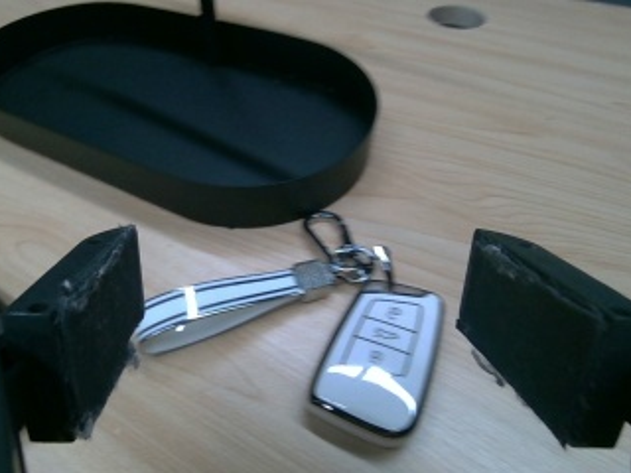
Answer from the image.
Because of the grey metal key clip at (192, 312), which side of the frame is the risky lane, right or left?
Left
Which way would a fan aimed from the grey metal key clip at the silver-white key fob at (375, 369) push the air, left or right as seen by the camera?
Right
